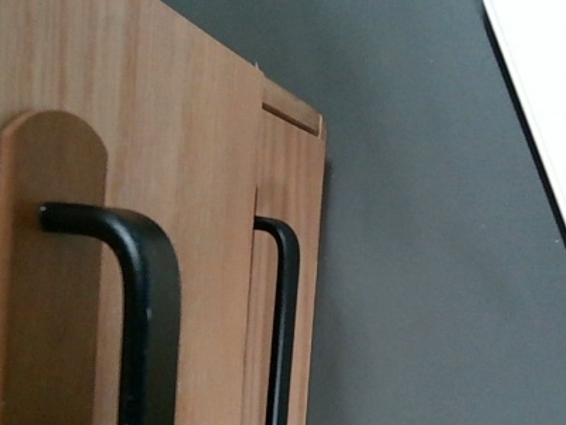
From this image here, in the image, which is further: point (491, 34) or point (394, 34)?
point (394, 34)

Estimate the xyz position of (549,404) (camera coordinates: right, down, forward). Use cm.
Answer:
(17.2, 12.3, 32.5)

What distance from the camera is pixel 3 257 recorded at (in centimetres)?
13.4

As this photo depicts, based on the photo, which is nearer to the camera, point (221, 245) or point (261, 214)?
point (221, 245)

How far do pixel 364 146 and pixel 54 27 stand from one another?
0.867ft

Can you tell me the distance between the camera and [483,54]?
35.6 centimetres

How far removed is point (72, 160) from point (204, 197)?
65mm

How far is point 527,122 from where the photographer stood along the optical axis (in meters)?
0.341

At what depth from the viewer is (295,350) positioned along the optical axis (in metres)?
0.367

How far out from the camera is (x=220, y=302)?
0.723ft

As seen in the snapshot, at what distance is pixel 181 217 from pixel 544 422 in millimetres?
275

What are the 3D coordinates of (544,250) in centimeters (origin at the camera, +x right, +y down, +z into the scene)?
(16.7, 2.4, 33.3)

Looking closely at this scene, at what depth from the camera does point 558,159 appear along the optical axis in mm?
329

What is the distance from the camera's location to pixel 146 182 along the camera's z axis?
0.183m

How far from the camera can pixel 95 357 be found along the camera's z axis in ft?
0.516

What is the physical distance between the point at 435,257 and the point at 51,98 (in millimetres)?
275

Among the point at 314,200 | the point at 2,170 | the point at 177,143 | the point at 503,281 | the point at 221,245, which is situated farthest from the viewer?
the point at 314,200

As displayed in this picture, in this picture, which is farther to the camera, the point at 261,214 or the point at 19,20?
the point at 261,214

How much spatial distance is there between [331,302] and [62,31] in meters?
0.282

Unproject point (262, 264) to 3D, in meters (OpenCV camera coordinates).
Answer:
(-0.011, 0.028, 0.297)

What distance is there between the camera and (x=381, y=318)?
37.9 centimetres

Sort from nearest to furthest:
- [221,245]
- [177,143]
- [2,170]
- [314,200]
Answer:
[2,170]
[177,143]
[221,245]
[314,200]

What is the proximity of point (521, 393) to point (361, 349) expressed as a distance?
0.113m
